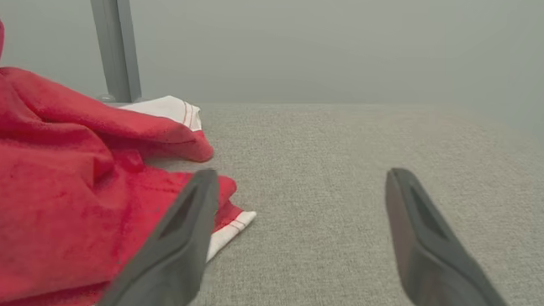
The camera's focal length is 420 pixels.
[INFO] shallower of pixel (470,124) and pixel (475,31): pixel (470,124)
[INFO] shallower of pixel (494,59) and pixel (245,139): pixel (245,139)
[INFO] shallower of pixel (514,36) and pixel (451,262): pixel (451,262)
